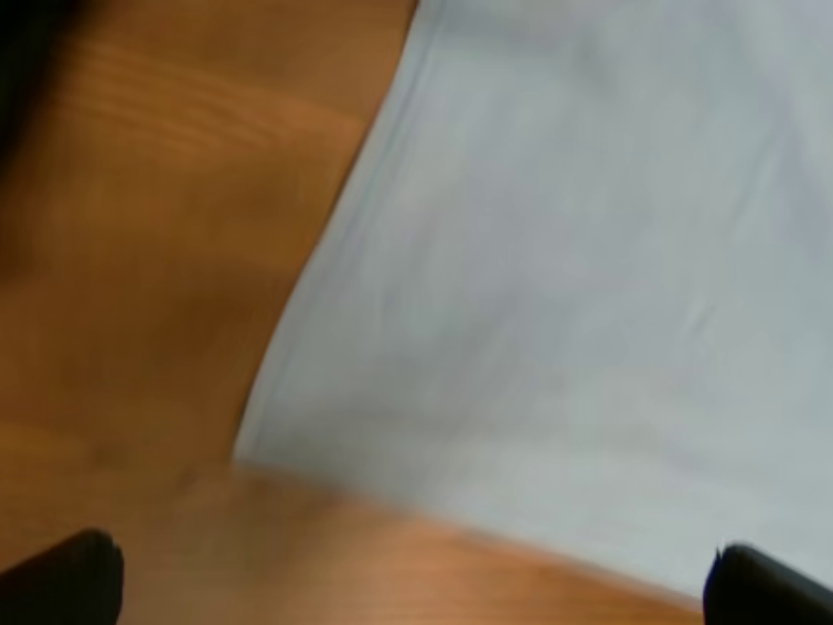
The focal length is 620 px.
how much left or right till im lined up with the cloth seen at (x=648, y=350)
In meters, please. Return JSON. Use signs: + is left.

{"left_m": -0.104}

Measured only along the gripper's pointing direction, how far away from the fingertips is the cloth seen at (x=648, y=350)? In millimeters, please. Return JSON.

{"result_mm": 179}

